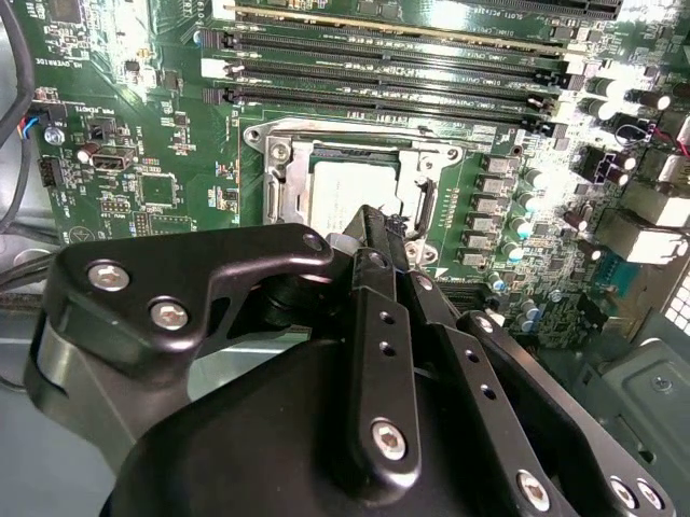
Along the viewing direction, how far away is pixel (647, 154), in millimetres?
approx. 209 millimetres
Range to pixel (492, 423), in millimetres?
approx. 75 millimetres
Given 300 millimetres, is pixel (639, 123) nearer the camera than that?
yes
